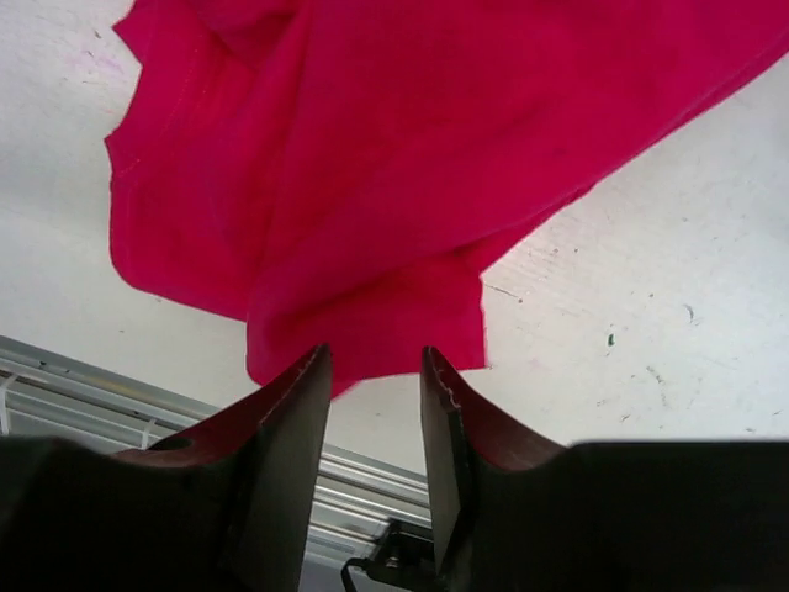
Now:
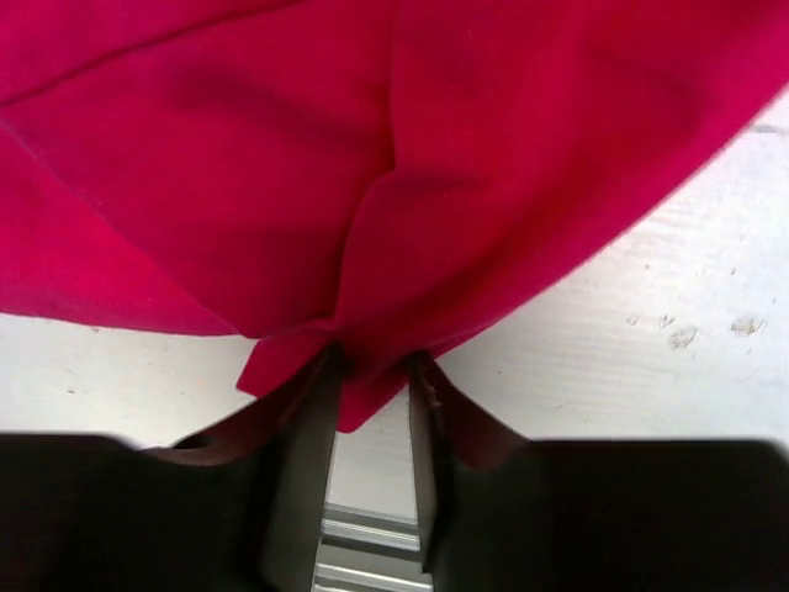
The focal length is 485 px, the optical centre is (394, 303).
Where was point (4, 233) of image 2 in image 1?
[149, 250]
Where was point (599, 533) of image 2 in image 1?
on the gripper
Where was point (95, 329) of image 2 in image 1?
[159, 301]
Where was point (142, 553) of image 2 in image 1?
on the gripper
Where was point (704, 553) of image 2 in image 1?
on the gripper
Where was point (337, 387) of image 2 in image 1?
on the gripper
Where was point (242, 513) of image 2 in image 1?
on the gripper
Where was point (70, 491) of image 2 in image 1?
on the gripper
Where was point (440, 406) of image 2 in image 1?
on the gripper
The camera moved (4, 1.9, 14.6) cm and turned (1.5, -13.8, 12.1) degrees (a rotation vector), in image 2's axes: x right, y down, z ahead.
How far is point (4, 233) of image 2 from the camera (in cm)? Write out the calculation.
Same point in image 1: (149, 250)
Lens distortion: small
Corrected for the turn = (149, 250) rotated by (-1.5, 13.8, -12.1) degrees = (278, 303)
Shift in x = 278 - 4 = 274 px
Pixels from centre = 278 - 394 = -116 px
Depth = (focal length * move right - pixels from centre * move ahead) / shift = (485 * 4 - (-116) * 14.6) / 274 = (1940 - (-1693.6)) / 274 = 3633.6 / 274 = 13.3 cm
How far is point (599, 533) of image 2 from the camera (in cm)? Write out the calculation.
Same point in image 1: it moves with the camera, so can't triangulate
Estimated depth ≈ 3.0 cm
